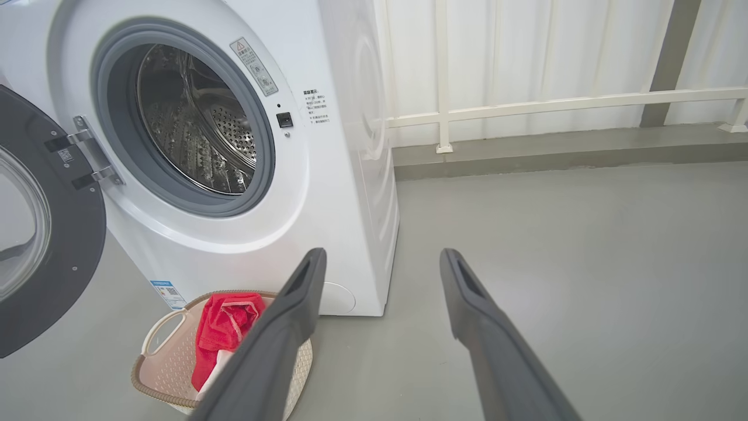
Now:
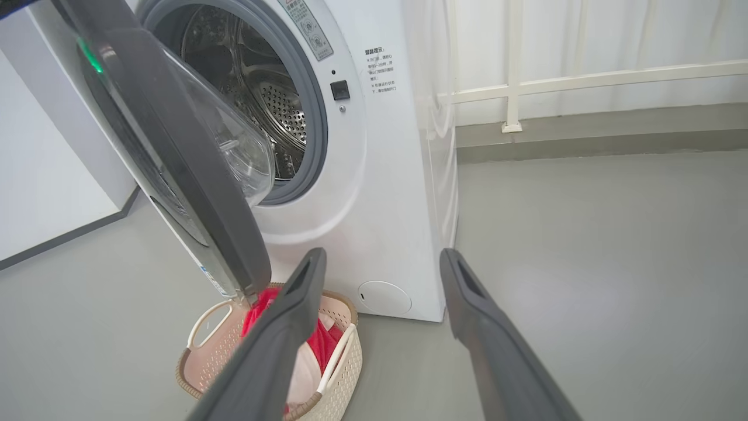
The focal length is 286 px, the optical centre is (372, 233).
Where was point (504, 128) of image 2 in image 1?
[437, 149]
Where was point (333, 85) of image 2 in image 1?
[278, 116]
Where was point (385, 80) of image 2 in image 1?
[320, 114]
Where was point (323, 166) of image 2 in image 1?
[271, 183]
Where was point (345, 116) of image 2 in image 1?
[290, 141]
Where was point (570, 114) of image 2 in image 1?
[493, 137]
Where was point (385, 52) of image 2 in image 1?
[319, 93]
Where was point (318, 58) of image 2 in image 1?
[265, 94]
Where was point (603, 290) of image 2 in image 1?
[513, 281]
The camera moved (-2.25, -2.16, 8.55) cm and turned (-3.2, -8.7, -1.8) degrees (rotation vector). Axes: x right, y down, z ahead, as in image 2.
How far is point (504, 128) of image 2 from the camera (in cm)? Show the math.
Match in image 1: (437, 149)
Lens distortion: small
Corrected for the turn = (437, 149) rotated by (3.2, 8.7, 1.8) degrees = (490, 130)
Parallax in x = 490 - 504 = -14 px
Pixels from centre = 490 - 372 = 118 px
Depth = (focal length · move right - pixels from centre · move ahead) / parallax = (286 · (-2.25) - 118 · 8.55) / (-14) = (-643.5 - 1008.9) / (-14) = -1652.4 / (-14) = 118.0 cm
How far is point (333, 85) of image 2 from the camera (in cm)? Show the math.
Match in image 1: (278, 116)
Lens distortion: small
Corrected for the turn = (278, 116) rotated by (3.2, 8.7, 1.8) degrees = (326, 99)
Parallax in y = 99 - 85 = 14 px
Pixels from centre = 99 - 233 = -134 px
Depth = (focal length · move down - pixels from centre · move ahead) / parallax = (286 · (-2.16) - (-134) · 8.55) / 14 = (-617.76 - (-1145.7)) / 14 = 527.94 / 14 = 37.7 cm
